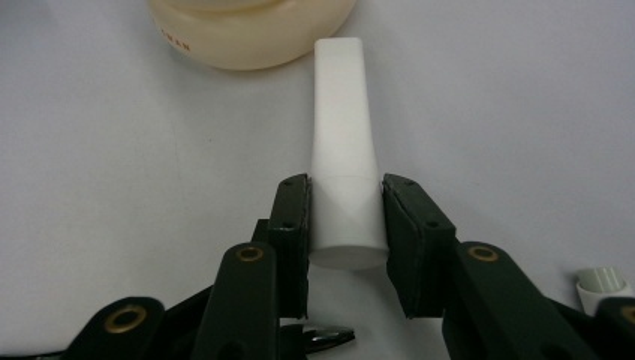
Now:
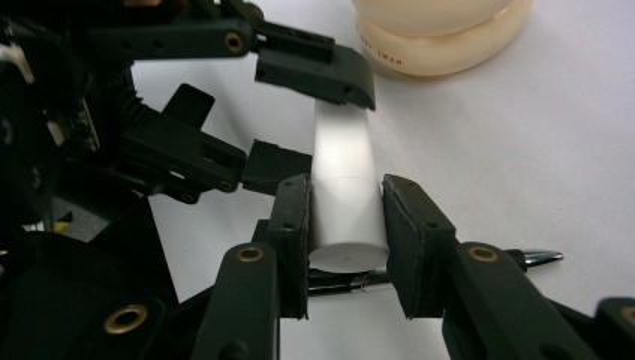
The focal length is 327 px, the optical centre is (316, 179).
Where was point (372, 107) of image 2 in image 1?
moved
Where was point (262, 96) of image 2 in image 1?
[23, 82]
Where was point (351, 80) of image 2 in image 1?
moved
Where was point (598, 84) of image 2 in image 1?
[428, 96]
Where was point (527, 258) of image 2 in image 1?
[310, 338]
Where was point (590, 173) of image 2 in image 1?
hidden
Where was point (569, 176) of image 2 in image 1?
hidden
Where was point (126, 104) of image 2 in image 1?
moved
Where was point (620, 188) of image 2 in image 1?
hidden
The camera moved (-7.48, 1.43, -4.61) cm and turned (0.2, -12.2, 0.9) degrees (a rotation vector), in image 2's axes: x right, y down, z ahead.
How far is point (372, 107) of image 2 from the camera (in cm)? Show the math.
Same point in image 1: it moved, so can't triangulate
Depth ~ 9.6 cm
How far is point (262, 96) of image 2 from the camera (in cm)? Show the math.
Same point in image 1: (23, 82)
Lens distortion: small
Corrected for the turn = (23, 82) rotated by (-0.2, 12.2, -0.9) degrees = (129, 100)
Parallax in x = 129 - 262 = -133 px
Pixels from centre = 129 - 316 = -187 px
Depth = (focal length * move right - pixels from centre * move ahead) / parallax = (327 * (-7.48) - (-187) * (-4.61)) / (-133) = (-2445.96 - 862.07) / (-133) = -3308.03 / (-133) = 24.9 cm
